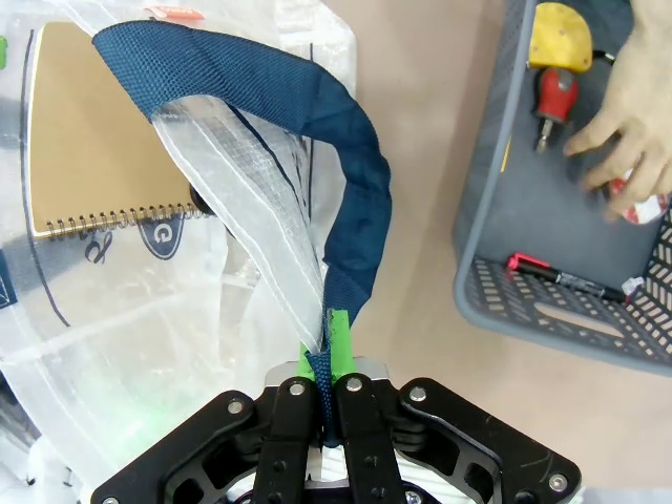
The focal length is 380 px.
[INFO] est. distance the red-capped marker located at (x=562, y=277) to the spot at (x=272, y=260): 29.9 cm
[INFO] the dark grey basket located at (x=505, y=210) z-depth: 31.1 cm
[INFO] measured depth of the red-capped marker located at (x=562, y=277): 30.9 cm
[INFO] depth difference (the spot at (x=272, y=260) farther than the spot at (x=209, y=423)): 2.9 cm
